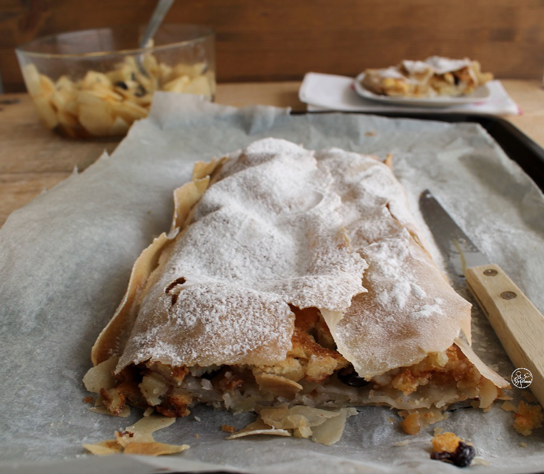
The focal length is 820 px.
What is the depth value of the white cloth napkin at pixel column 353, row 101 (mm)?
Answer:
around 699 millimeters
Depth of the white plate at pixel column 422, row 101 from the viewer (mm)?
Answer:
around 664 millimeters
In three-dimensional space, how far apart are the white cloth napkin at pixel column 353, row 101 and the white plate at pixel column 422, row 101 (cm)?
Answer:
around 6.4 centimeters
